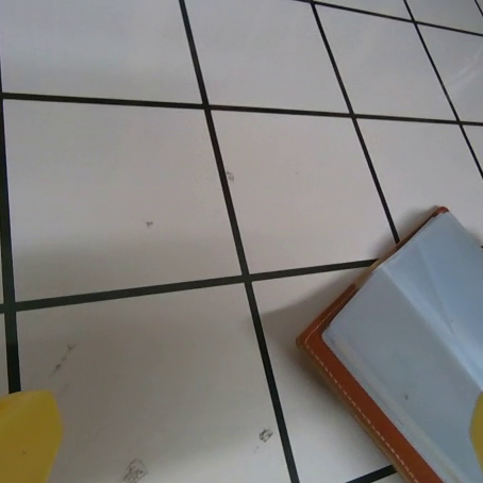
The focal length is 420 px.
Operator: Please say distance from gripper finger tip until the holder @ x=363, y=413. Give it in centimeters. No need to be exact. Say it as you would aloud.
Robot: nine centimetres
